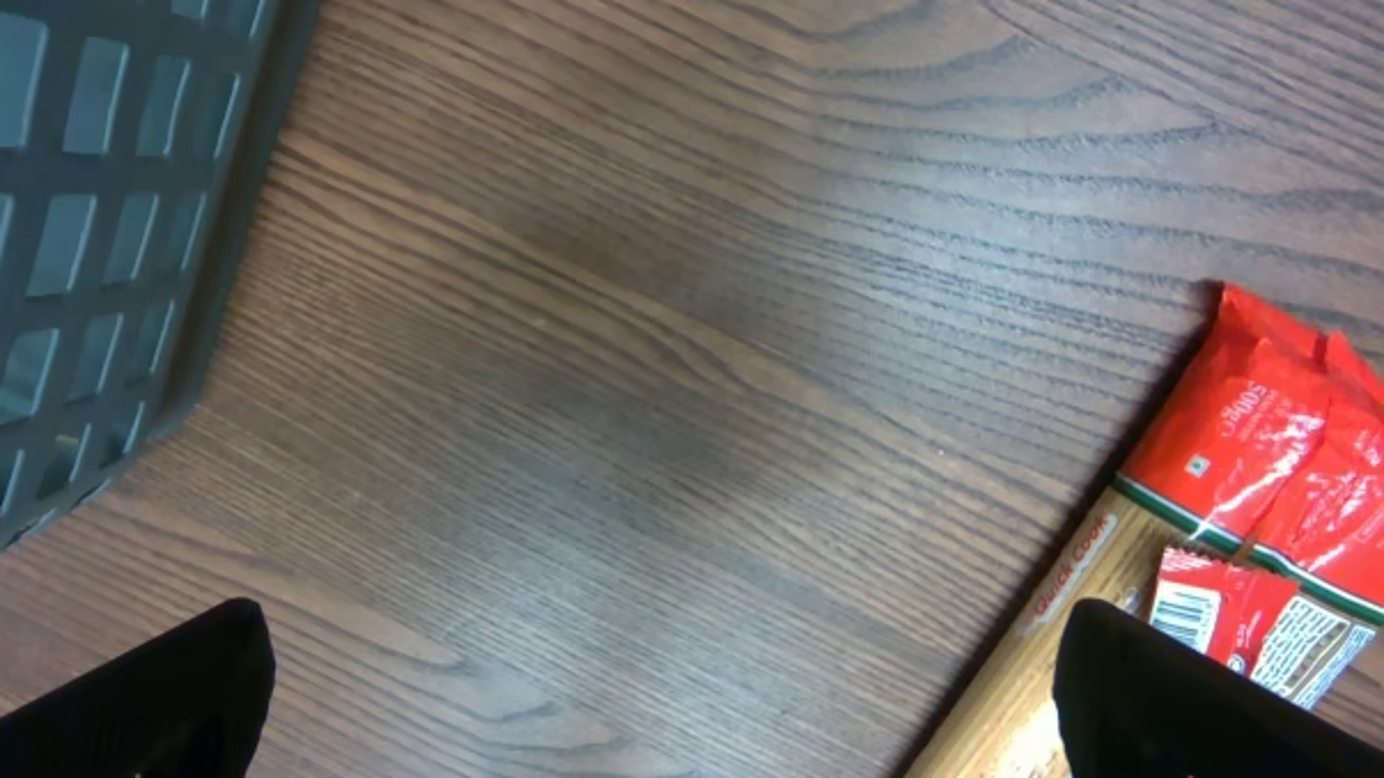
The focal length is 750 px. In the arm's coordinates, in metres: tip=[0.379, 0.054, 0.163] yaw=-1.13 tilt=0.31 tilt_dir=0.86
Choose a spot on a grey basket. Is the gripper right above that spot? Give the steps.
Grey basket: pixel (106, 69)
Spot straight below the gripper: (711, 390)
Error right in the picture: about -0.133 m
Error up in the picture: about 0.088 m
Picture right, in the arm's axes = (cos(yaw), sin(yaw)) = (cos(-1.13), sin(-1.13)) = (0.427, -0.904)
Picture up, in the arm's axes = (-sin(yaw), cos(yaw)) = (0.904, 0.427)
Move = error right * picture right + error up * picture up = -0.133 * (0.427, -0.904) + 0.088 * (0.904, 0.427) = (0.023, 0.158) m
New position = tip + move = (0.379, 0.054) + (0.023, 0.158) = (0.402, 0.212) m
Length of the move = sqrt(0.023^2 + 0.158^2) = 0.160 m
Lined up (within 0.02 m)? 0.160 >= 0.02, so no
